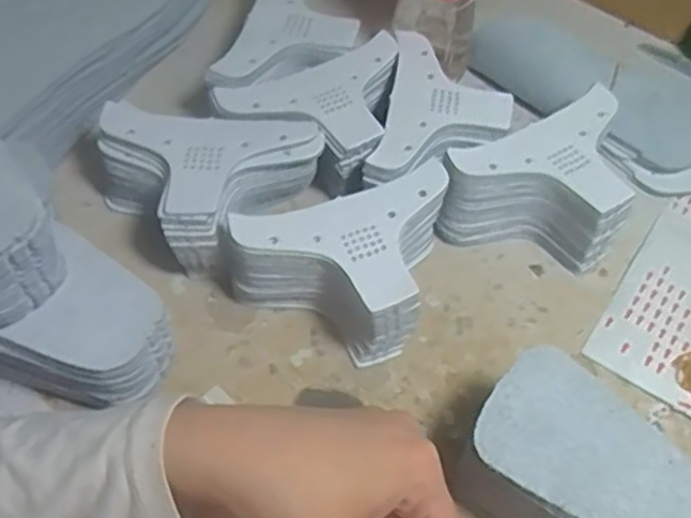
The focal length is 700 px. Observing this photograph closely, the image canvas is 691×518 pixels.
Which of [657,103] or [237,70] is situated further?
[657,103]

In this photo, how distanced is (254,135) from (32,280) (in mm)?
149

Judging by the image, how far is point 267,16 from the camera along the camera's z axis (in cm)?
45.8

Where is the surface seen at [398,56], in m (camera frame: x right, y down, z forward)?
(0.034, -0.129, 0.446)

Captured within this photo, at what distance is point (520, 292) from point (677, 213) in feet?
0.433

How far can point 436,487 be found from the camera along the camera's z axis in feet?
0.862

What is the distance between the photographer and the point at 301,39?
452mm

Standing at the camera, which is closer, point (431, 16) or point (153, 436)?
point (153, 436)

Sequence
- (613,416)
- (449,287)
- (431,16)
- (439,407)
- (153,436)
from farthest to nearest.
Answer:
(431,16)
(449,287)
(439,407)
(613,416)
(153,436)

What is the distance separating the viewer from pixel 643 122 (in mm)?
476

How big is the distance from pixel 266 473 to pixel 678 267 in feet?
0.999

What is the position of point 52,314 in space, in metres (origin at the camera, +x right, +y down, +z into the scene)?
(-0.138, 0.026, 0.329)

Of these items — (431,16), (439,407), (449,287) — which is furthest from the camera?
(431,16)

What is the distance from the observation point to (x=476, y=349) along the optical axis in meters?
0.391

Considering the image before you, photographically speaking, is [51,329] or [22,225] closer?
[22,225]

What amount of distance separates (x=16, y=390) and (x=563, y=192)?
315mm

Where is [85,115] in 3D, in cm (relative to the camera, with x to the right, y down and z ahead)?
(-16.7, -9.2, 44.8)

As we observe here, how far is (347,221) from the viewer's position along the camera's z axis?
367 millimetres

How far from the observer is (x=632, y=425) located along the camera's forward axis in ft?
1.002

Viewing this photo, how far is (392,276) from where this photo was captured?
0.349 metres

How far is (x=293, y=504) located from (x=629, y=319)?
0.814 ft

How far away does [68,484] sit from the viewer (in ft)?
0.844

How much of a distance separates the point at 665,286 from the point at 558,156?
0.344ft
